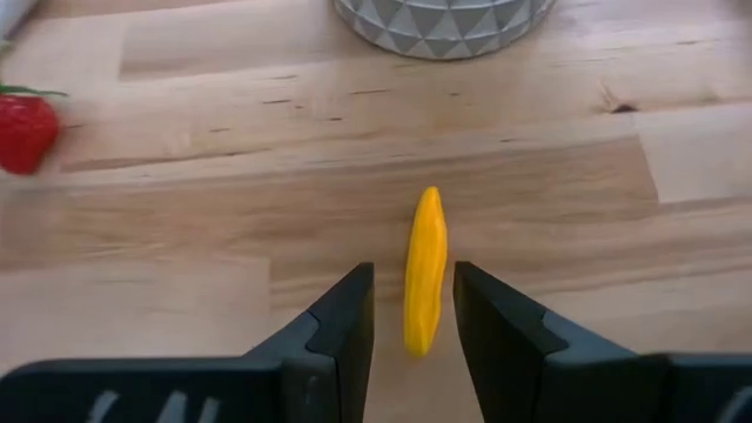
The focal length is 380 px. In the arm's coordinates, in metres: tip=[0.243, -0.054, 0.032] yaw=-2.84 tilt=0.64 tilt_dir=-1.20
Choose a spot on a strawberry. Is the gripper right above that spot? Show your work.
Strawberry: at (29, 125)
Where the gripper would land: (417, 288)
Error right in the picture ≈ -0.165 m
Error up in the picture ≈ 0.068 m
Picture right, in the arm's axes = (cos(yaw), sin(yaw)) = (cos(-2.84), sin(-2.84)) = (-0.955, -0.297)
Picture up, in the arm's axes = (-sin(yaw), cos(yaw)) = (0.297, -0.955)
Move = error right × picture right + error up × picture up = -0.165 × (-0.955, -0.297) + 0.068 × (0.297, -0.955) = (0.178, -0.016) m
Target = tip + move = (0.243, -0.054) + (0.178, -0.016) = (0.421, -0.070) m
Distance to move = √(0.178² + (-0.016)²) = 0.179 m
Lined up (within 0.02 m)? 0.179 ≥ 0.02, so no
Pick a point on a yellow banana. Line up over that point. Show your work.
Yellow banana: at (427, 254)
Where the gripper would land: (417, 288)
Error right in the picture ≈ 0.004 m
Error up in the picture ≈ 0.012 m
Picture right, in the arm's axes = (cos(yaw), sin(yaw)) = (cos(-2.84), sin(-2.84)) = (-0.955, -0.297)
Picture up, in the arm's axes = (-sin(yaw), cos(yaw)) = (0.297, -0.955)
Move = error right × picture right + error up × picture up = 0.004 × (-0.955, -0.297) + 0.012 × (0.297, -0.955) = (0.000, -0.013) m
Target = tip + move = (0.243, -0.054) + (0.000, -0.013) = (0.243, -0.067) m
Distance to move = √(0.000² + (-0.013)²) = 0.013 m
Lined up before the move (within 0.02 m)? 0.013 < 0.02, so yes
